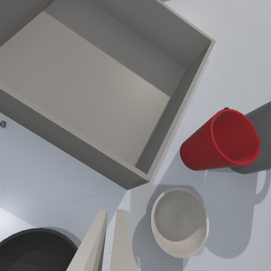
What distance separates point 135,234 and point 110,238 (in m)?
0.03

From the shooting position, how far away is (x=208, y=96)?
397mm

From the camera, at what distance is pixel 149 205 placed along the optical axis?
29.5cm

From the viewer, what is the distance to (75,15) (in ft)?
1.16

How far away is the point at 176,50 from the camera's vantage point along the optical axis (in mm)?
375

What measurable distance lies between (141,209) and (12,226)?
0.15 metres

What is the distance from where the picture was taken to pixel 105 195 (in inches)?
11.02

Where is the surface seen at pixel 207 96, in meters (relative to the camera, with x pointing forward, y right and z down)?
(0.396, 0.125, -0.069)

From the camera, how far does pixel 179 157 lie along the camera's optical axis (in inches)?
13.19

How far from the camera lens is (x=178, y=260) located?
0.932ft

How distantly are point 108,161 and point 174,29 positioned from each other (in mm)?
237

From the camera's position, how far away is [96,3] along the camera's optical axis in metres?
0.37

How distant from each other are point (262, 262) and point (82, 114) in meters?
0.33

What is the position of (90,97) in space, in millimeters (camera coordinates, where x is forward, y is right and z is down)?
(314, -63, -53)

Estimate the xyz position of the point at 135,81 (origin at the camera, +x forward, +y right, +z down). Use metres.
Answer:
(0.350, 0.000, -0.084)

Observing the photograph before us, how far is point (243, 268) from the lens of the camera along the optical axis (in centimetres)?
31.1
